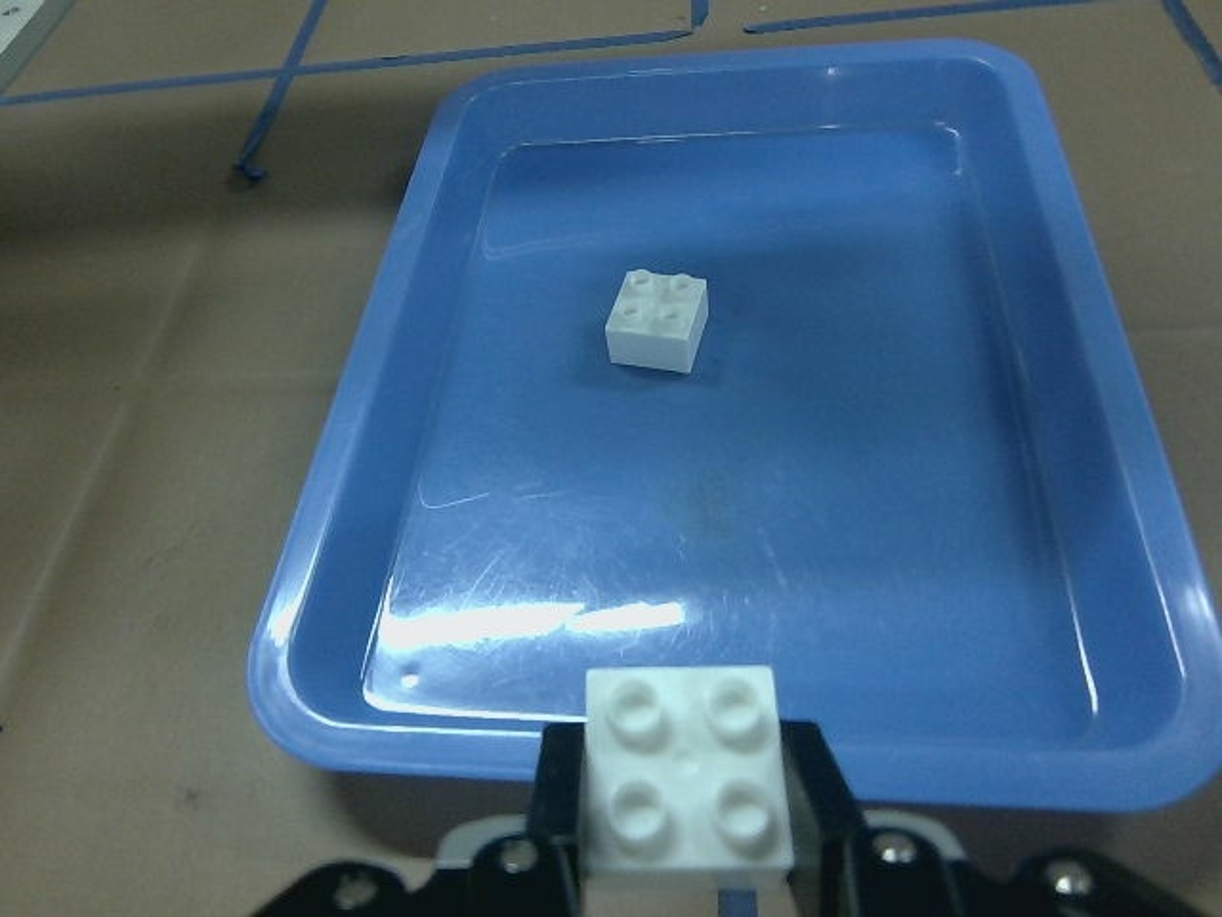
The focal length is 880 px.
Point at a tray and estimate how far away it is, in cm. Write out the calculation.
Location: (898, 497)
Edge pixels: (336, 397), (1154, 431)
Apparent span = √((1154 - 336)² + (431 - 397)²) = 819 px
True span ≈ 25.7 cm
Distance from the camera = focal length · true span / apparent span = 880 · 25.7 / 819 = 27.6 cm
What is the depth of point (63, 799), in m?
0.26
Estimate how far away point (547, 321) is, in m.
0.35
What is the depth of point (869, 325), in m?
0.33
